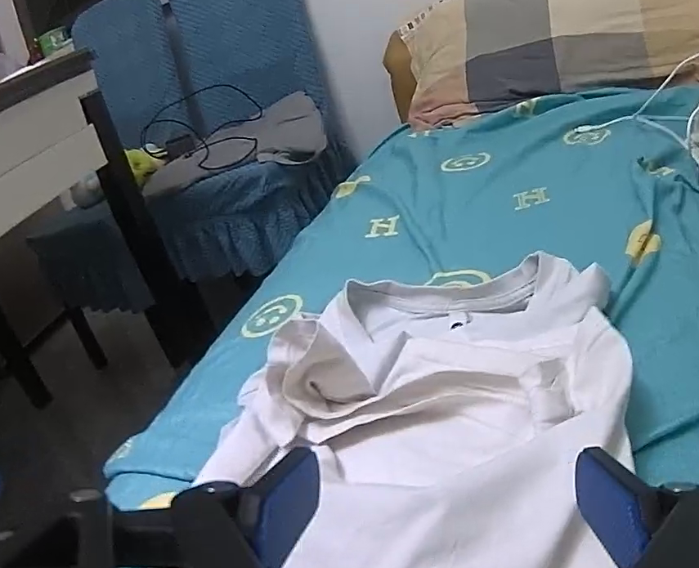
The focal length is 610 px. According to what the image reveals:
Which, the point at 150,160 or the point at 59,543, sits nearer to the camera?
the point at 59,543

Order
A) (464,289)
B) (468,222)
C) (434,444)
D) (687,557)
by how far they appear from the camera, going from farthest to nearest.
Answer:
(468,222) > (464,289) > (434,444) > (687,557)

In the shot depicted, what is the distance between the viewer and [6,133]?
75.9cm

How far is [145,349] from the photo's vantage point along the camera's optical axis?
160.6 centimetres

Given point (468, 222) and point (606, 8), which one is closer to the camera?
point (468, 222)

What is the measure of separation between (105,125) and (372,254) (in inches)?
21.75

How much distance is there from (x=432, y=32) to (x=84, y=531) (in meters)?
1.230

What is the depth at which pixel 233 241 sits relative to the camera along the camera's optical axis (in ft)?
4.217

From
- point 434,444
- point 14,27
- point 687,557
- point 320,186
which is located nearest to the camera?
point 687,557

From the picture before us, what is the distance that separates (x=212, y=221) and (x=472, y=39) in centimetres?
64.0

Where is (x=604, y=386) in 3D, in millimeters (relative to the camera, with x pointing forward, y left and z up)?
(324, -145, -58)

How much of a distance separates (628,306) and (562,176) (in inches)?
12.19

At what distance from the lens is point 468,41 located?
1.087 m

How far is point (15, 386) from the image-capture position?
1.719 metres

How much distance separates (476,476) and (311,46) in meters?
1.348

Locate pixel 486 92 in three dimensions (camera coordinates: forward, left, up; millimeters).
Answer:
(1023, -233, 341)

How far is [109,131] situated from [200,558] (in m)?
1.001

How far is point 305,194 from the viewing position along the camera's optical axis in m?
1.286

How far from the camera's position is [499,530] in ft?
0.843

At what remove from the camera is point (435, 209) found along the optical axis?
2.462 ft

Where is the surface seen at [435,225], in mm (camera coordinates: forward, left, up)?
(716, -101, 70)

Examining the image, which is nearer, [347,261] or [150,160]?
[347,261]

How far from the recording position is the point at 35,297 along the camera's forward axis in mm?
1844
